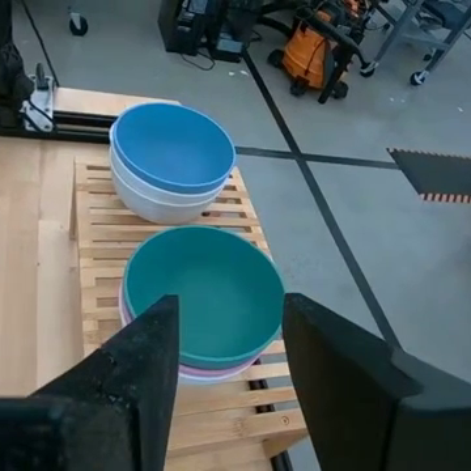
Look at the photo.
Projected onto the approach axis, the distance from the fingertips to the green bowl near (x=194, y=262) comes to 0.307m.
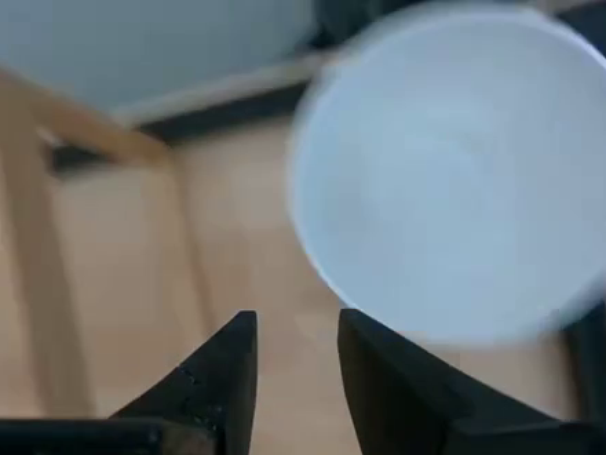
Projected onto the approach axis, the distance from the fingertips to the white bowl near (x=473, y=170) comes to 0.151m.
